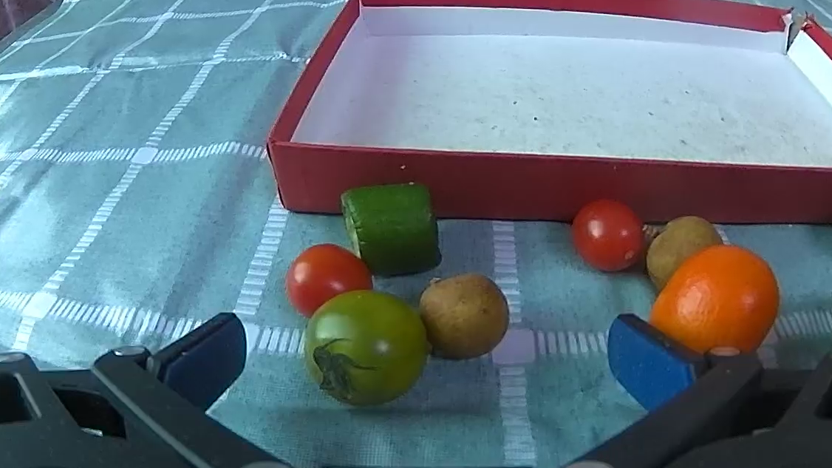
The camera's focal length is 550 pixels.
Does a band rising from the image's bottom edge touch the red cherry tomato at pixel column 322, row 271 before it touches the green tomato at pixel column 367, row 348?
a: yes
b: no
b: no
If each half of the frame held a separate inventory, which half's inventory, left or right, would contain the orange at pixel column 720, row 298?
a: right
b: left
a: right
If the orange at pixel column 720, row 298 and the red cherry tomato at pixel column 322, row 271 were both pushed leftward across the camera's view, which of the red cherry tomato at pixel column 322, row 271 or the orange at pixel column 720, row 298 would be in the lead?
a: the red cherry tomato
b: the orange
a: the red cherry tomato
